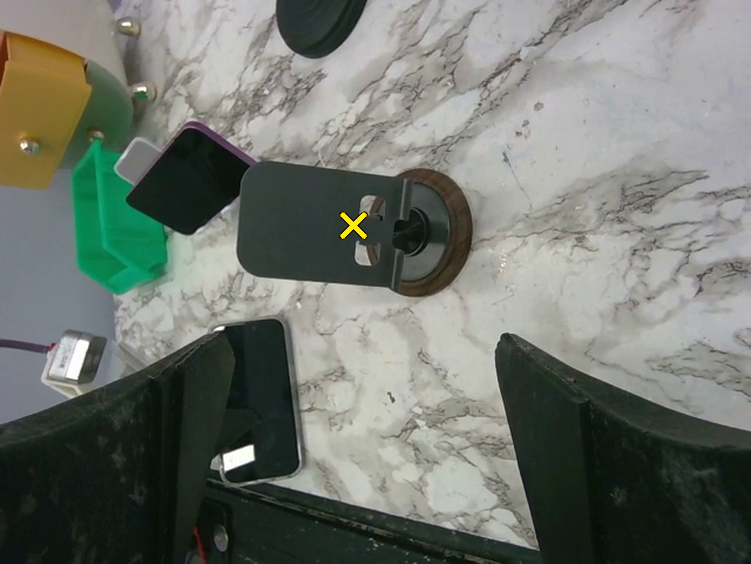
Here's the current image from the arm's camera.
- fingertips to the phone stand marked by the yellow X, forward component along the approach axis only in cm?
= 12.7
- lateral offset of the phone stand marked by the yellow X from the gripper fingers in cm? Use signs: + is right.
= -0.9
